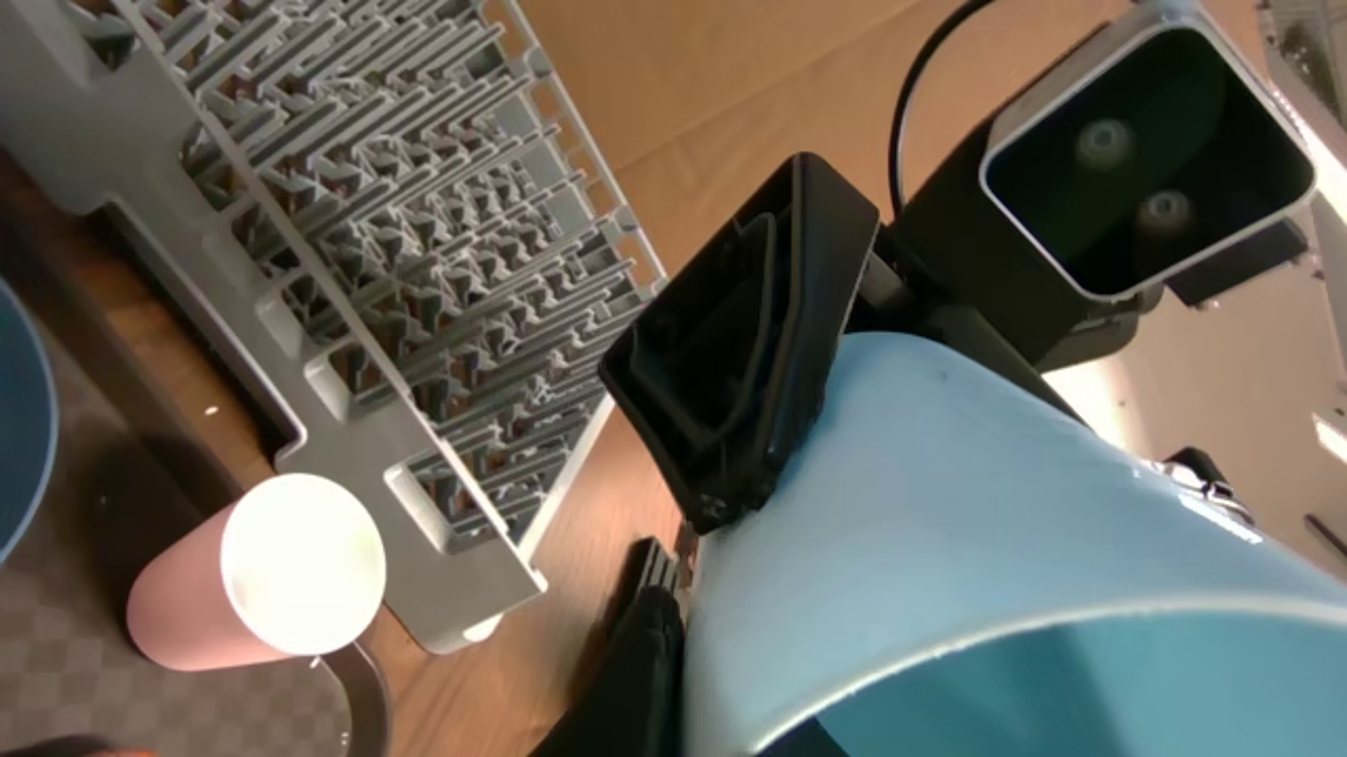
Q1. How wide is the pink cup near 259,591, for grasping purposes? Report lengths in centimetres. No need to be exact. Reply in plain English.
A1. Side to side, the width of the pink cup near 259,591 is about 7 cm.

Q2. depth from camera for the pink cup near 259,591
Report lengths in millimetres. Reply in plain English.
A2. In camera coordinates, the pink cup near 259,591 has a depth of 264 mm.

